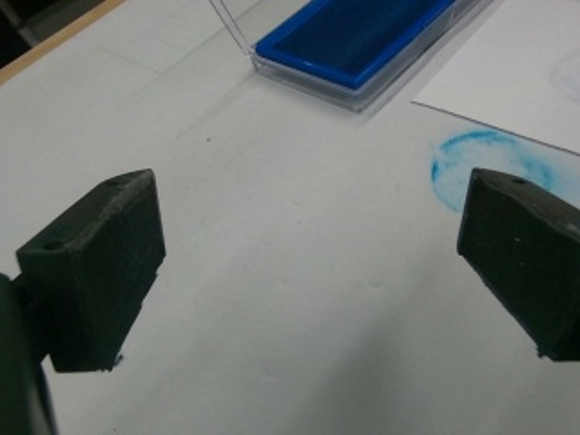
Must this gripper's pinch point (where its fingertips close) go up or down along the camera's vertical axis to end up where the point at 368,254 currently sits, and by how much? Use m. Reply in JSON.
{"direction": "down", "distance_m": 0.019}

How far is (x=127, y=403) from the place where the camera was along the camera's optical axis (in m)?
0.147

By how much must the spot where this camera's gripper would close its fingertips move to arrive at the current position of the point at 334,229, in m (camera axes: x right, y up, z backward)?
(0.014, -0.010, -0.062)

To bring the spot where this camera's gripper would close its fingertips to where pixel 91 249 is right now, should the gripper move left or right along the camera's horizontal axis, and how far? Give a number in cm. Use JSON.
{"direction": "left", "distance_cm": 4.1}

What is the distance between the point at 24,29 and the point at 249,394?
5.721ft

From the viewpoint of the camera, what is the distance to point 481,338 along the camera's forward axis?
5.07 inches

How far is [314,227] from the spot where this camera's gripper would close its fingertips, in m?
0.066

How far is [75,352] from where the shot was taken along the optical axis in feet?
0.237

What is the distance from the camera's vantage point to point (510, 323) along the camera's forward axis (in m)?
0.129

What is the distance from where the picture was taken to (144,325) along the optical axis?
0.544ft

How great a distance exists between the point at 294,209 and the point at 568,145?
0.389 feet

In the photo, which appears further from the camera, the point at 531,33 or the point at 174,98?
the point at 174,98

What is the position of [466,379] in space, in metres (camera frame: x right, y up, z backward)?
(0.056, -0.051, -0.123)

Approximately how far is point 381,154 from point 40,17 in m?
1.722

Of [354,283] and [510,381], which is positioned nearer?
[510,381]

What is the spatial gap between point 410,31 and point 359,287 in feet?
0.488

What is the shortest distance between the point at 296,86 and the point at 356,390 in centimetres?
17.1

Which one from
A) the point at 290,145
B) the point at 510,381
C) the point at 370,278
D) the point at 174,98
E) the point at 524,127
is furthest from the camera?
the point at 174,98

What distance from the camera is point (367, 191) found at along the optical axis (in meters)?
0.177

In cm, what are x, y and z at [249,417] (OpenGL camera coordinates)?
(-1.4, -6.8, -13.3)

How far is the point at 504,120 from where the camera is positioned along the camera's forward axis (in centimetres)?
17.9

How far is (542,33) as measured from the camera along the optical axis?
0.674 ft

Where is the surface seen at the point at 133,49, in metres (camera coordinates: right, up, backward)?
(-0.130, 0.140, -0.326)

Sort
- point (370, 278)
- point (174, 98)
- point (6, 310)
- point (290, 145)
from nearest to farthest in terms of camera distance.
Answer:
1. point (6, 310)
2. point (370, 278)
3. point (290, 145)
4. point (174, 98)

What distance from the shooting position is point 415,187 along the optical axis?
17.1 cm

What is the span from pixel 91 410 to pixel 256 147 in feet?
0.462

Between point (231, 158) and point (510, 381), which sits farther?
point (231, 158)
